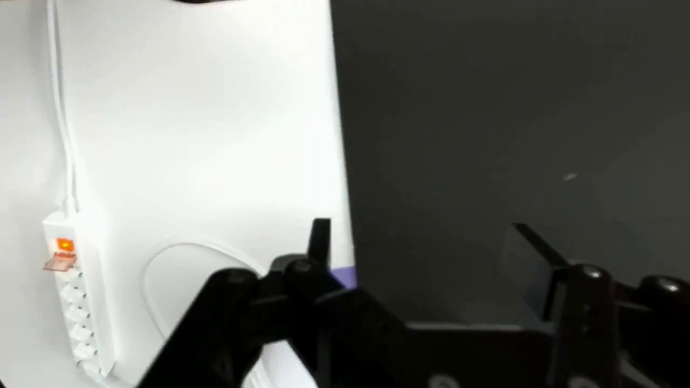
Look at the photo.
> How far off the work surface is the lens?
53.8cm
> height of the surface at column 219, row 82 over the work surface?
0.0cm
